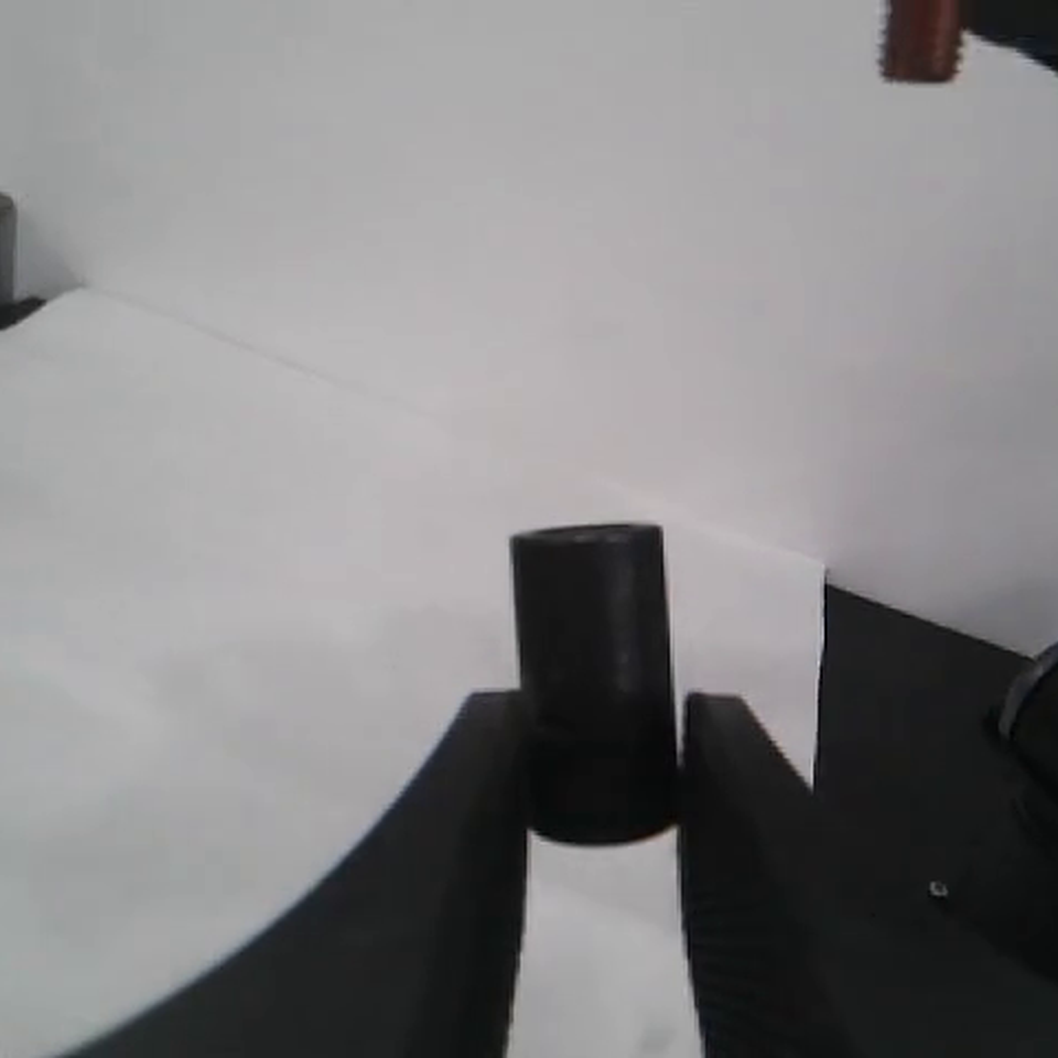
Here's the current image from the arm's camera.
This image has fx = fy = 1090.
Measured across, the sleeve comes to 1.6cm.
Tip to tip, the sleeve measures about 3.3cm.
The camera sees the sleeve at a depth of 11.5cm.
